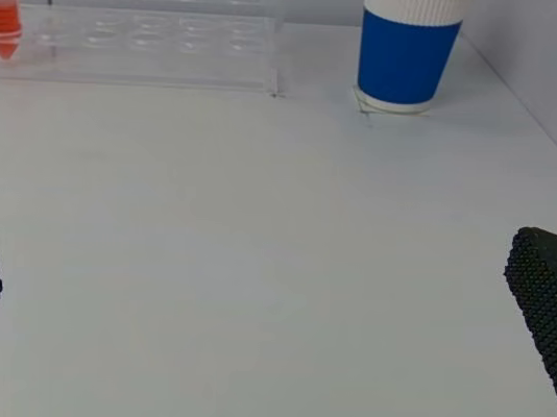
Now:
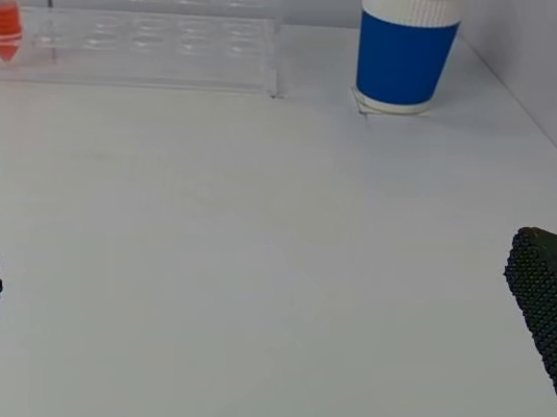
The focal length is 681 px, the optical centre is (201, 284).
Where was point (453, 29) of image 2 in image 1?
[455, 28]
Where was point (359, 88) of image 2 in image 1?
[360, 86]
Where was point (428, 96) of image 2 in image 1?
[429, 95]
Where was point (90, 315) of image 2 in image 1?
[90, 316]
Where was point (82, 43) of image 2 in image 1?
[82, 41]
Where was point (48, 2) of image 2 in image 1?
[48, 0]
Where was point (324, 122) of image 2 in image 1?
[326, 121]
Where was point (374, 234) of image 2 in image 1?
[376, 234]
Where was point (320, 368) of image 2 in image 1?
[322, 370]
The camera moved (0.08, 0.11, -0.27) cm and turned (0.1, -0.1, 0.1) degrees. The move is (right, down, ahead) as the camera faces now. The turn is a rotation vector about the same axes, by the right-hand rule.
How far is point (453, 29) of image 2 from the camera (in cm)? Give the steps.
Same point in image 1: (455, 28)
Lens distortion: small
Corrected for the turn = (455, 28) rotated by (-0.1, 0.1, -0.1) degrees = (456, 29)
Disparity in x = 456 − 453 = 3 px, too small to triangulate
Depth ≈ 47.0 cm
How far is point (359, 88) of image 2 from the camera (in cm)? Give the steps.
Same point in image 1: (360, 86)
Lens distortion: small
Corrected for the turn = (360, 86) rotated by (-0.1, 0.1, -0.1) degrees = (361, 87)
Disparity in x = 361 − 359 = 2 px, too small to triangulate
Depth ≈ 51.7 cm
